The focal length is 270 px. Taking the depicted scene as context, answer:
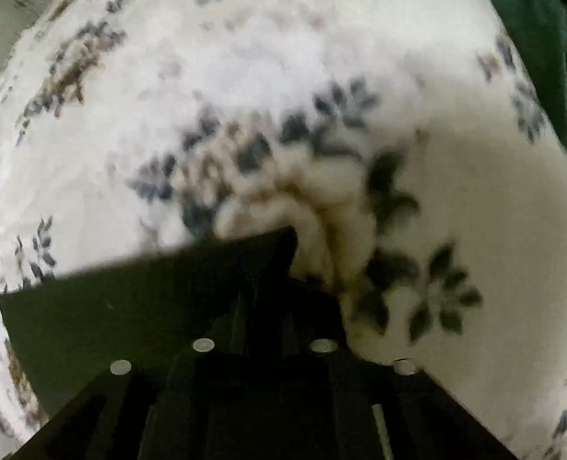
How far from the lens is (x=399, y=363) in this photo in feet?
0.235

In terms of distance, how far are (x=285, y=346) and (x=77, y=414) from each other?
0.068 meters

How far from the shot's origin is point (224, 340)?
8.4 centimetres

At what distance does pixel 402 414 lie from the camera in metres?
0.050

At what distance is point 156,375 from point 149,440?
0.100ft

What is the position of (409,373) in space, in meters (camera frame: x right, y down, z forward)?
(0.038, 0.043, 0.065)

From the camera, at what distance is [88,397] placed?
4.8cm

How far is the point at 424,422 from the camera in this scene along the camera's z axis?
0.047 m

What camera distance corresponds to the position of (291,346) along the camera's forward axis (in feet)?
0.270

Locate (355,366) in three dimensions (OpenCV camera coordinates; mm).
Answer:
(22, 41, 72)

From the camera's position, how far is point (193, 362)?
0.072 metres

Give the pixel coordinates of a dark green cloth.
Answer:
[564,14]

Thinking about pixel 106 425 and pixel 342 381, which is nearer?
pixel 106 425

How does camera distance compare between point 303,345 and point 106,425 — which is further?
point 303,345

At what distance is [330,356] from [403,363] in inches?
0.95

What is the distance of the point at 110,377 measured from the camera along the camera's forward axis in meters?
0.059

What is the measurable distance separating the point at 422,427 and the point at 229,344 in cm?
6.4
